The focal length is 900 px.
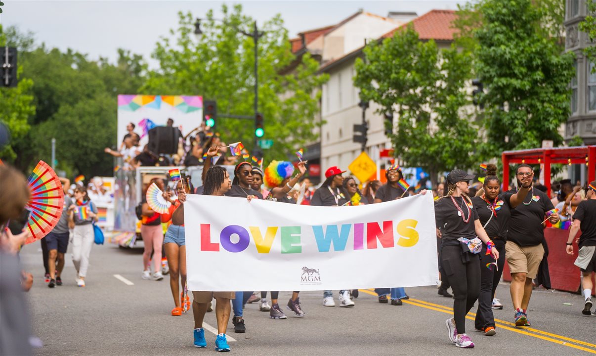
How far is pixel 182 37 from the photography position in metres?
53.0

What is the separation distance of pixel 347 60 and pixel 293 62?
14.3 m

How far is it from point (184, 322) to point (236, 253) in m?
2.45

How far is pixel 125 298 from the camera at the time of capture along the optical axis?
14.6 meters

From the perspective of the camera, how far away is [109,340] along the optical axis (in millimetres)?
10148

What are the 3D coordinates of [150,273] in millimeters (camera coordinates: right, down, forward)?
(-3111, 2017, 19078)

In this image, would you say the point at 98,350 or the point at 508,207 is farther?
the point at 508,207

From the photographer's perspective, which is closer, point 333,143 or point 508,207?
point 508,207

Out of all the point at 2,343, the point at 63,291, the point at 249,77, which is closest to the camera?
the point at 2,343

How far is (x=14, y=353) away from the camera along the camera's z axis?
362 cm

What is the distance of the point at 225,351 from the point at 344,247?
69.5 inches

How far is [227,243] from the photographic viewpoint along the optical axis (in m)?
9.63

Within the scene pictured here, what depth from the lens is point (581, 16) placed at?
3186cm

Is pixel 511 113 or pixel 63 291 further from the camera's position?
pixel 511 113

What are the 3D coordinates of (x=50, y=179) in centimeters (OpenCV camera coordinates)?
(-217, 2, 793)

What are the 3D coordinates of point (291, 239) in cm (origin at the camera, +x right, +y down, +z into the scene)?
(-7, 67, 984)

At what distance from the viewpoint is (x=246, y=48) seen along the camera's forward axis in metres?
51.3

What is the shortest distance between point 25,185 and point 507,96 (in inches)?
1007

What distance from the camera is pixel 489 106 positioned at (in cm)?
2934

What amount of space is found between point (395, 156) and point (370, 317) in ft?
76.8

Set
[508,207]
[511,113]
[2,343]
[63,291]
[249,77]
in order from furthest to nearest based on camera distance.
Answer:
[249,77] → [511,113] → [63,291] → [508,207] → [2,343]

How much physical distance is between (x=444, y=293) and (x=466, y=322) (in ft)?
11.3

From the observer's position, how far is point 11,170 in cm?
380
